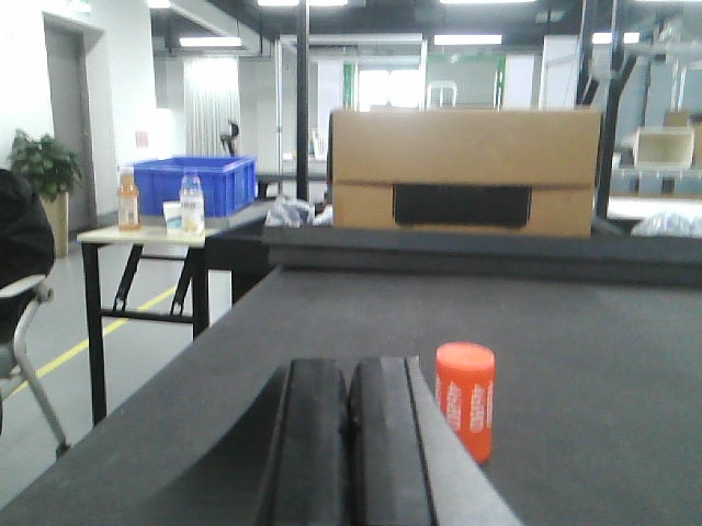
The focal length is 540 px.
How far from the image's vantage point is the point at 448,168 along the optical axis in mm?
951

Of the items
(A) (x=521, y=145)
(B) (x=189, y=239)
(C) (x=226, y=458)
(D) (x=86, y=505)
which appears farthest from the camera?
(B) (x=189, y=239)

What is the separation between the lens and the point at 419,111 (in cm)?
97.0

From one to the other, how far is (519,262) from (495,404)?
1.570 feet

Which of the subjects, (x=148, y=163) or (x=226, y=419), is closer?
(x=226, y=419)

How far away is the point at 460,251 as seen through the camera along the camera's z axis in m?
0.95

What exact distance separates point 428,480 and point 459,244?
900 mm

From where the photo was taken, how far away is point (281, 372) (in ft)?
0.34

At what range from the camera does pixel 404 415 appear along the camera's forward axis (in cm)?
8.8

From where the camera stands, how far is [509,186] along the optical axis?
0.95m

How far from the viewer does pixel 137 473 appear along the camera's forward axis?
0.41 metres

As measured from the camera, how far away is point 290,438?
83mm

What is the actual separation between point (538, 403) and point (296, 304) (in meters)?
0.39

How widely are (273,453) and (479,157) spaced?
915mm

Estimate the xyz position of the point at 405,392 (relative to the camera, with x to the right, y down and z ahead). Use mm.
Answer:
(12, 27, 95)

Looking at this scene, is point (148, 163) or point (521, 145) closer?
point (521, 145)

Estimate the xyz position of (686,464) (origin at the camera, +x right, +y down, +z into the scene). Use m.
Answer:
(0.271, 0.175, 0.425)

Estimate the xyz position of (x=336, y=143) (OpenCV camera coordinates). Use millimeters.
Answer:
(-4, -178, 986)

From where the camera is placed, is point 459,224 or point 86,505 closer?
point 86,505

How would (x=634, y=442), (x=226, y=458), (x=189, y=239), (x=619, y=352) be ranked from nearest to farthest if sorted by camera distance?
(x=226, y=458) < (x=634, y=442) < (x=619, y=352) < (x=189, y=239)

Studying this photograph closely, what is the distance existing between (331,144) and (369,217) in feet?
0.51

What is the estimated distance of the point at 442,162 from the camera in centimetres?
95.1

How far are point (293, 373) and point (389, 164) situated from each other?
88.2cm
